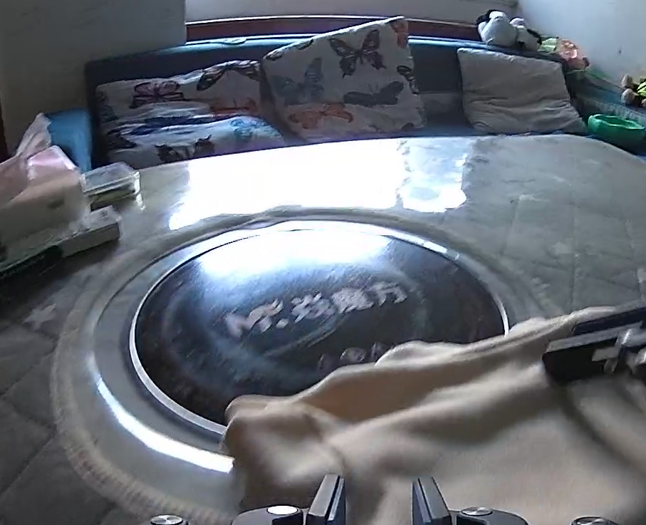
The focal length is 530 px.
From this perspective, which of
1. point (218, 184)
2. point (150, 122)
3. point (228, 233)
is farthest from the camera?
point (150, 122)

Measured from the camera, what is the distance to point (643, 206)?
1.685 feet

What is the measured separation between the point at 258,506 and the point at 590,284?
29.2 cm

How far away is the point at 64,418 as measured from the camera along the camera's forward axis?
23.4cm

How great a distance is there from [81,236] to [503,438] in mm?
341

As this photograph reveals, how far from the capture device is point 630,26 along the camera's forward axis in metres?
2.240

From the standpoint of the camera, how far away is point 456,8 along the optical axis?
2.918m

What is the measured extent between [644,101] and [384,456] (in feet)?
8.440

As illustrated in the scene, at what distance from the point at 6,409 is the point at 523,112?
2381 millimetres

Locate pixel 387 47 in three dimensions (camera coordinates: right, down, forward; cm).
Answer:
(24.1, -90.2, 206.0)

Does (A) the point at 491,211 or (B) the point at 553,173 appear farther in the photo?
(B) the point at 553,173

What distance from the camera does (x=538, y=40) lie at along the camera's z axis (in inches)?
97.31

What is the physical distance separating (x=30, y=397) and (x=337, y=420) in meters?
0.170

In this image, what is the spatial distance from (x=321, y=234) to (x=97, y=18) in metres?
1.903

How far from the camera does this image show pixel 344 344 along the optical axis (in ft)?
0.959

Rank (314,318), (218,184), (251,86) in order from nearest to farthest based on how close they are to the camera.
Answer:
(314,318) → (218,184) → (251,86)

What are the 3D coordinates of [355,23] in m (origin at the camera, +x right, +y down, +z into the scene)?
(0.137, -1.233, 2.507)

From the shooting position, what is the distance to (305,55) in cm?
196.4

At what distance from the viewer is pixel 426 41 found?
223.2 cm

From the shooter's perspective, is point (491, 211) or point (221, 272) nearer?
point (221, 272)

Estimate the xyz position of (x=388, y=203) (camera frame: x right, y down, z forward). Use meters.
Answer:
(0.058, -0.054, 0.475)

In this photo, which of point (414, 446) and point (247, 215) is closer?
point (414, 446)

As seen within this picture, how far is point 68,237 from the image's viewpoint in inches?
15.08
